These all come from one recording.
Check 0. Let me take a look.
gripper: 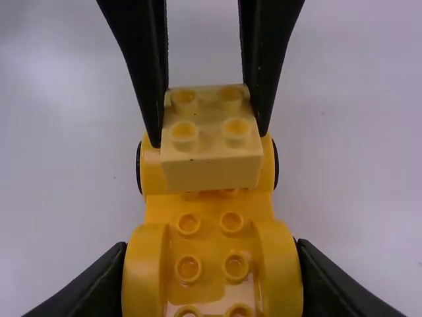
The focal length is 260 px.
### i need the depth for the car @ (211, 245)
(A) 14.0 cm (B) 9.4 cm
B

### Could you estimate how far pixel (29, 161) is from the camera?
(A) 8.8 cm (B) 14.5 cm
B

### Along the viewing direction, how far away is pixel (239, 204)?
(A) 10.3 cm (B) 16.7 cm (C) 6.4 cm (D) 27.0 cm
A

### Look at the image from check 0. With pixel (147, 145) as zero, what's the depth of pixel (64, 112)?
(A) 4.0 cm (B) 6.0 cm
B

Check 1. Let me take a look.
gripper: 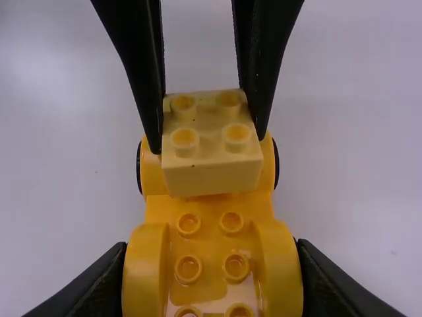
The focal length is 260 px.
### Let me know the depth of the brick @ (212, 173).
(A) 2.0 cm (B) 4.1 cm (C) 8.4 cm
C

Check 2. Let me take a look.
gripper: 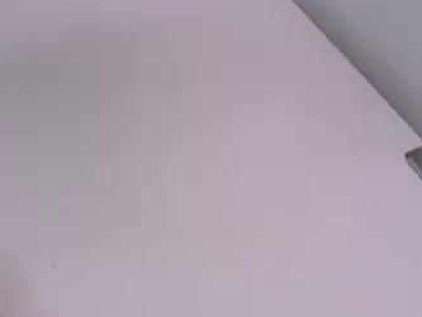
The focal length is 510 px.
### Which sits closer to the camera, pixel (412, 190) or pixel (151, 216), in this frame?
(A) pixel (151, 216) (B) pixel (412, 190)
A

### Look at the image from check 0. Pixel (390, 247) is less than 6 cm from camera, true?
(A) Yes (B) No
B

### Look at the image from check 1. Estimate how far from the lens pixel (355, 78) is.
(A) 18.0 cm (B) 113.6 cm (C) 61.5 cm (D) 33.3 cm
A

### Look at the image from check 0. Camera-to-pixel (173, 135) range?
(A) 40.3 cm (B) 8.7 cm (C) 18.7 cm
B

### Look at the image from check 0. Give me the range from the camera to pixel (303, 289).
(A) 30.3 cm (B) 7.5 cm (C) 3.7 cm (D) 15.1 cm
B

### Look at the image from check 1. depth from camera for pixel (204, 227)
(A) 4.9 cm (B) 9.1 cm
B

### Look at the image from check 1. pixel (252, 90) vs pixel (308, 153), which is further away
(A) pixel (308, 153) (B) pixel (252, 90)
A

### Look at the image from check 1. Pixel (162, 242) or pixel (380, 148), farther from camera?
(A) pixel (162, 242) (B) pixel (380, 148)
B

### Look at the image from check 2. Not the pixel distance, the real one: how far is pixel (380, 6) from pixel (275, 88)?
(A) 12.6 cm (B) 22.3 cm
A

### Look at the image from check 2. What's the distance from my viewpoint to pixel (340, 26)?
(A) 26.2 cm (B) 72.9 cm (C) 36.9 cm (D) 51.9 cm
D

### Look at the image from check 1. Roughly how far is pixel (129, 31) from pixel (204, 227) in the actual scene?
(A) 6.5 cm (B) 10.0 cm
A

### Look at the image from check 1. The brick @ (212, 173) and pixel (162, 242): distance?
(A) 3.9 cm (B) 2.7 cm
B

